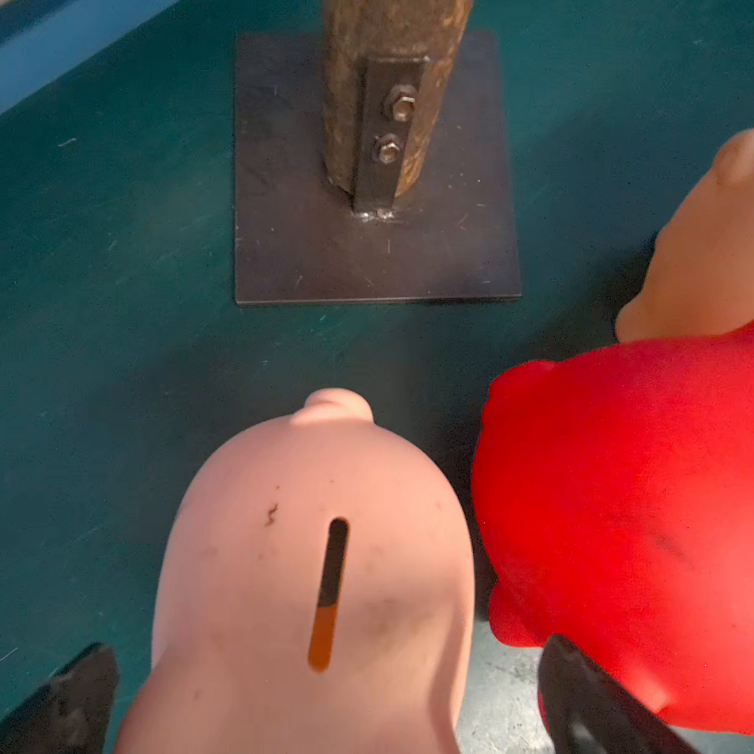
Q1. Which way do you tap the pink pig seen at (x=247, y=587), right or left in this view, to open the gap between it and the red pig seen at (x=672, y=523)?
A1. left

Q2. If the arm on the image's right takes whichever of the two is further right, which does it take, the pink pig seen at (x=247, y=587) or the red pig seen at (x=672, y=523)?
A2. the red pig

